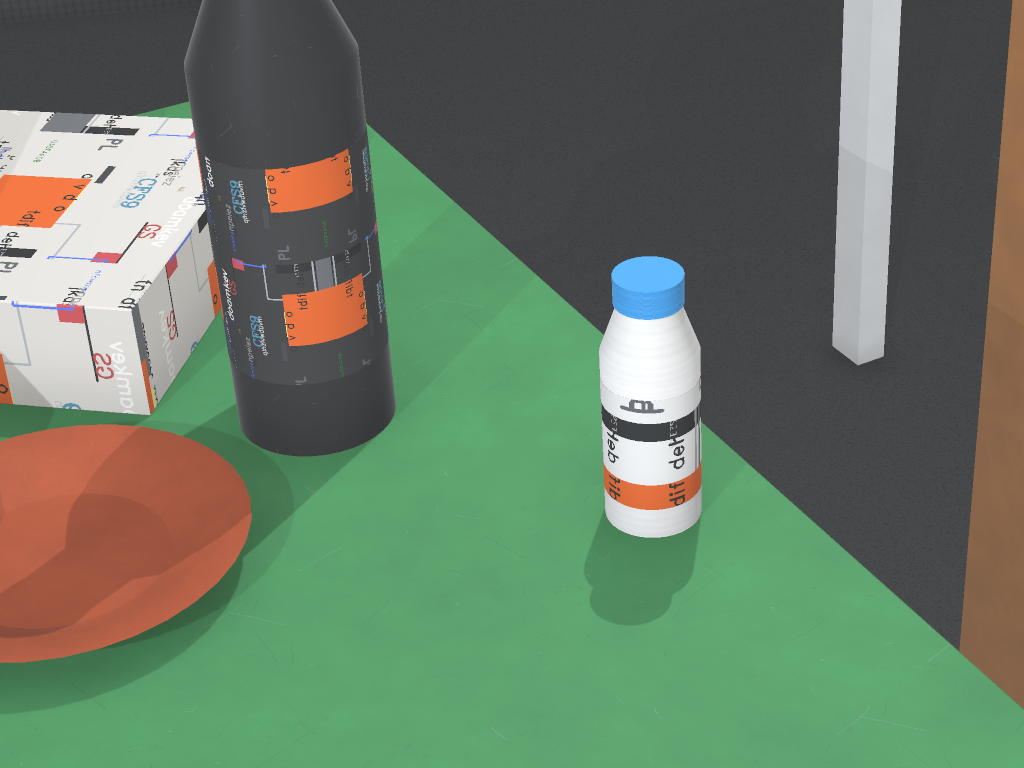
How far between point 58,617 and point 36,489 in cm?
9.5

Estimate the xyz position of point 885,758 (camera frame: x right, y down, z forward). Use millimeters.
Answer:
(140, 140, 758)

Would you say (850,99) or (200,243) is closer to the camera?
(200,243)

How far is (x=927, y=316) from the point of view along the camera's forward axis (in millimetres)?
2733

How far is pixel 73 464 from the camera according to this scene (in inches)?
36.77

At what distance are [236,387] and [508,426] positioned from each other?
130 mm

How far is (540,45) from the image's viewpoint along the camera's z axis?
3.576m

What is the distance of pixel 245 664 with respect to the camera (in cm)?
82.5

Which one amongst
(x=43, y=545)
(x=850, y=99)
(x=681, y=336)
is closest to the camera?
(x=681, y=336)

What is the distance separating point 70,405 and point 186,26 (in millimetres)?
2857

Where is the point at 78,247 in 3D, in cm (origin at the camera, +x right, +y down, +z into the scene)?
(-21.6, -6.8, 100.8)

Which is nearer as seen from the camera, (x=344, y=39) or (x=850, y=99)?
(x=344, y=39)

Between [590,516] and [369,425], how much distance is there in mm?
123

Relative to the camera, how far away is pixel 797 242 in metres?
2.926

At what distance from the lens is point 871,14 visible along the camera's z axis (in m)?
2.373

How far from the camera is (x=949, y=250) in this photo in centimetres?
288.1

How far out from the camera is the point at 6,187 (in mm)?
1069

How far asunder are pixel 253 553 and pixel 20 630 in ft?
0.347

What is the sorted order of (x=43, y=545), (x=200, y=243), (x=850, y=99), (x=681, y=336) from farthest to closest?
(x=850, y=99), (x=200, y=243), (x=43, y=545), (x=681, y=336)

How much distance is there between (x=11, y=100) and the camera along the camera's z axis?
3506 mm

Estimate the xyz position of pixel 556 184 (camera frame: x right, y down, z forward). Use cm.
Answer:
(6.9, -30.8, 312.2)

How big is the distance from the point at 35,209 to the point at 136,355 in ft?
0.422

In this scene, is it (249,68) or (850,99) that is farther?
(850,99)
